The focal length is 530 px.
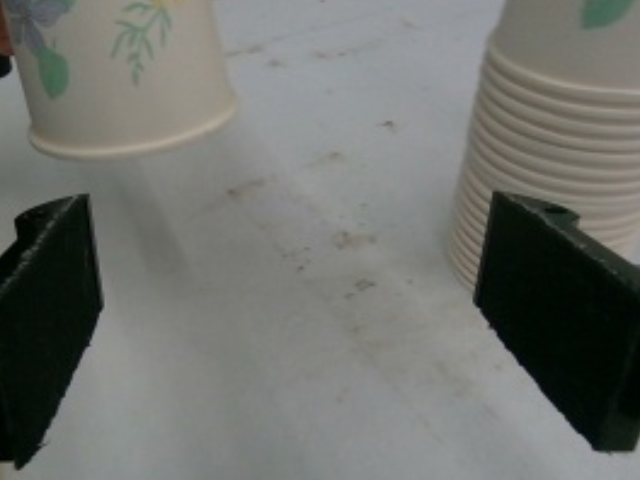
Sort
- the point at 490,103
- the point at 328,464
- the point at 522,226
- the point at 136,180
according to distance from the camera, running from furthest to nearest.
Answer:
the point at 136,180
the point at 490,103
the point at 328,464
the point at 522,226

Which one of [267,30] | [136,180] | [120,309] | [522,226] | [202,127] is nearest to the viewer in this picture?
[522,226]

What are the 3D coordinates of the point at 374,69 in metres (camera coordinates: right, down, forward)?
(0.040, -0.131, 0.415)

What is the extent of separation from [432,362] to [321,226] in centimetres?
9.3

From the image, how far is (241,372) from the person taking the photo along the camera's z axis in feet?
0.68

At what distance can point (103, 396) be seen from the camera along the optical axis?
19.6 cm

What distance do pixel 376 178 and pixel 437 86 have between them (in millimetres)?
125

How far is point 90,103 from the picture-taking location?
13.8 centimetres

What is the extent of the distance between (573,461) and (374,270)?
0.11 metres

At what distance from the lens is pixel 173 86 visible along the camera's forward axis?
0.466ft

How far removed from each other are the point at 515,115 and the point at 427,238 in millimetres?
90

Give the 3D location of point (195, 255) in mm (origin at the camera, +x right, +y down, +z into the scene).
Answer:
(-62, 8, 256)

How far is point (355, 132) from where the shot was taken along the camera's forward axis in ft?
1.13

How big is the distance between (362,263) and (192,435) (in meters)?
0.11

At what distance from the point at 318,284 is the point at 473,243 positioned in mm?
68

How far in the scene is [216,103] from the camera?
0.15 metres

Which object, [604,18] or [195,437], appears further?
[195,437]

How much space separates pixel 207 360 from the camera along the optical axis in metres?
0.21

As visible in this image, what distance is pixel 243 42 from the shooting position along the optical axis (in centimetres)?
45.8

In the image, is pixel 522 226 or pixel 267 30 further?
pixel 267 30

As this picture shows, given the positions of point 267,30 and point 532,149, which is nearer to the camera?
point 532,149

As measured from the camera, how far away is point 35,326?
0.08 metres

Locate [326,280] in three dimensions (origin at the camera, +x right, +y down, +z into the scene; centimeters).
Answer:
(0.2, 1.9, 24.6)
